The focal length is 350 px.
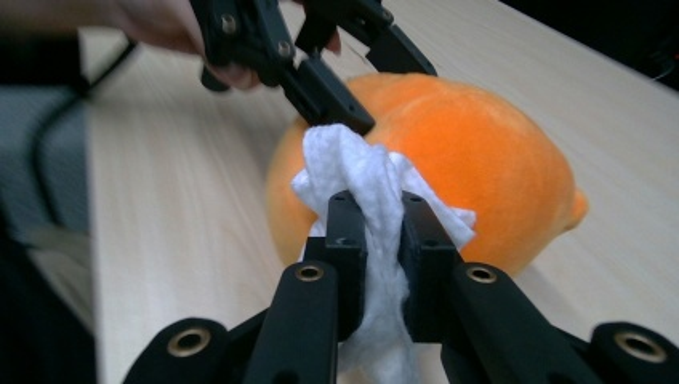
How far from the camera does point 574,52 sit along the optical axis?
465 mm

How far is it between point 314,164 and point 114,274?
14.9 centimetres

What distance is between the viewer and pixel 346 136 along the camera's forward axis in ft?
0.347

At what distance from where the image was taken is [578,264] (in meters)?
0.221

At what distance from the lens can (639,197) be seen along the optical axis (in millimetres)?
273

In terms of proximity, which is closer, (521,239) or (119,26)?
(521,239)

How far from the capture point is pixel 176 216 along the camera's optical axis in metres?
0.215

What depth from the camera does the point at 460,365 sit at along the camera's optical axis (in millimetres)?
64

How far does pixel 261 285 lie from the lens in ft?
0.622

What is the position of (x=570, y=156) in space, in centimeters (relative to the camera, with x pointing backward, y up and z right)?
(-30.1, 3.1, 20.2)

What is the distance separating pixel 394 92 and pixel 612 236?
8.10 inches

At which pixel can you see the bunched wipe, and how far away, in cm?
(372, 199), 9.0 cm

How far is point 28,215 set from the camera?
993 mm

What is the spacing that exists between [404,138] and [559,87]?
366mm

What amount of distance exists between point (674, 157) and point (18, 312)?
0.541 m

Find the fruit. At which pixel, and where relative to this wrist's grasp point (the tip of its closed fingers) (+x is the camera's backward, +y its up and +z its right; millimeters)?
(471, 168), offset (0, 14, 34)

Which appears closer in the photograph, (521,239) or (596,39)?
(521,239)

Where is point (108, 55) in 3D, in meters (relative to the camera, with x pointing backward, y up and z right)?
(-0.332, 0.132, -0.222)

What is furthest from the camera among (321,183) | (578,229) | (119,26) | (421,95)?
(578,229)
